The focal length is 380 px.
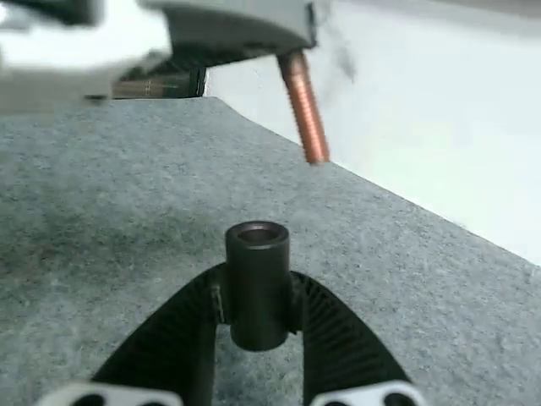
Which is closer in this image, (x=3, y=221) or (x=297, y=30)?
(x=297, y=30)

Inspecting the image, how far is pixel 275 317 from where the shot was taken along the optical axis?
0.115 meters

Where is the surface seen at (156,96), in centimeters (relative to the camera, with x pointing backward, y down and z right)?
(-71.0, -20.0, -23.0)

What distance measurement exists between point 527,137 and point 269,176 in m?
0.283

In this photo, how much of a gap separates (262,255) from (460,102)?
405 millimetres

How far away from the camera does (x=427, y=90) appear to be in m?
0.452

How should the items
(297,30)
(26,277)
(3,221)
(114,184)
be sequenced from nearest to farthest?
(297,30) < (26,277) < (3,221) < (114,184)

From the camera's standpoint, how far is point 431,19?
432mm

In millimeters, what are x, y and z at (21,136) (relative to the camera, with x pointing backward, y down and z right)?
(-437, -76, -296)

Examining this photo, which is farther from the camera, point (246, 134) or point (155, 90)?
point (155, 90)

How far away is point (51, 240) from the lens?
0.291 metres

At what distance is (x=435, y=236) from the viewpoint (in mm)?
424

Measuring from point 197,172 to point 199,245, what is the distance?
14.4 cm

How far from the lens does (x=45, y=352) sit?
0.209 metres

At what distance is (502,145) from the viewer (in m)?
0.411

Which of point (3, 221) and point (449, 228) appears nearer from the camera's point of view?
point (3, 221)

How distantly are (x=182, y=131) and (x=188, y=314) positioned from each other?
1.603 ft

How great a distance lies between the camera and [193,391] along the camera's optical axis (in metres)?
0.079

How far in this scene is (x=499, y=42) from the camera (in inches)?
15.44

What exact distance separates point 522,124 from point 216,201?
32.5 centimetres

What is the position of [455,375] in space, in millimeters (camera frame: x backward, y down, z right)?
(-253, 114, 115)

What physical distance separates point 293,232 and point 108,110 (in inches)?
14.61

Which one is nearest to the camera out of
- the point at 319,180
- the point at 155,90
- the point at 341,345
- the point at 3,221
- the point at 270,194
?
the point at 341,345
